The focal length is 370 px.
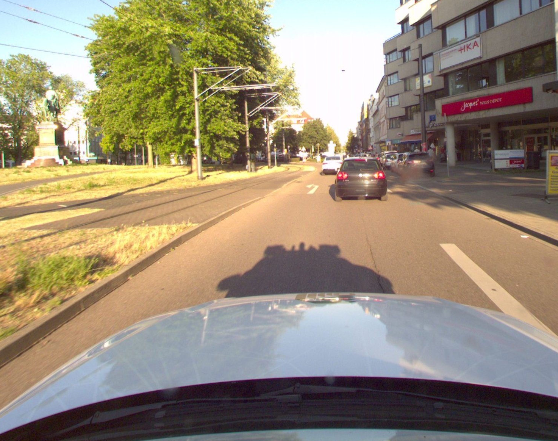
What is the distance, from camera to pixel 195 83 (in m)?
22.7

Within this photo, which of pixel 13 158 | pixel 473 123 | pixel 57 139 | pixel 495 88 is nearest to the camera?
pixel 495 88

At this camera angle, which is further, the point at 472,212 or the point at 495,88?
the point at 495,88

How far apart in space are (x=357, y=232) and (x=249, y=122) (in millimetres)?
30474

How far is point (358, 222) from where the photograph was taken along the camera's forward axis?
8343 millimetres

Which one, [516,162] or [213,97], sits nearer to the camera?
[516,162]

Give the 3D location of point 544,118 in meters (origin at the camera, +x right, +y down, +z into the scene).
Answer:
(20.18, -7.46, 25.00)

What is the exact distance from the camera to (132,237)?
726cm

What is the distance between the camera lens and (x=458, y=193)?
12.9m

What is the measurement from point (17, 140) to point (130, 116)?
60.7 meters

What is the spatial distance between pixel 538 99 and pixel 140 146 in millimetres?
36521

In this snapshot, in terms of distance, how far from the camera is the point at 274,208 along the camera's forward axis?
1105 centimetres

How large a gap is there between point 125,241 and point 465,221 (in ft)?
22.1

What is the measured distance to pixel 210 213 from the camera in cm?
990

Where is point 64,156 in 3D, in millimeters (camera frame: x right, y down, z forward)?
(-29365, -9041, 53674)

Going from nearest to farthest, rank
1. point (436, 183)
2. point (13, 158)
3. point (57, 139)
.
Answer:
point (436, 183), point (57, 139), point (13, 158)

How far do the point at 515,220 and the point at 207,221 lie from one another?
6.66 metres

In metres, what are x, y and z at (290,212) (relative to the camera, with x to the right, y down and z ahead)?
(0.36, -0.25, 10.42)

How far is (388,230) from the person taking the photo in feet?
24.4

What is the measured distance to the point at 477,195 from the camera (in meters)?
11.6

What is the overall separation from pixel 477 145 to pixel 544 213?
34.5 metres

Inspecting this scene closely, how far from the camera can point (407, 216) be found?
28.9 feet

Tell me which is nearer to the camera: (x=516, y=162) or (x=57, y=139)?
(x=516, y=162)
